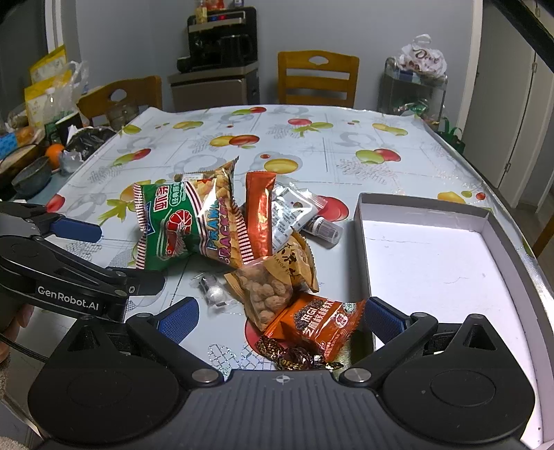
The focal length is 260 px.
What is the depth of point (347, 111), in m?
0.649
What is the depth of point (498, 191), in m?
1.823
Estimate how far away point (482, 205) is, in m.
0.318
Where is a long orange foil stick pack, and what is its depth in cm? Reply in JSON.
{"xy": [260, 183], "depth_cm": 26.7}
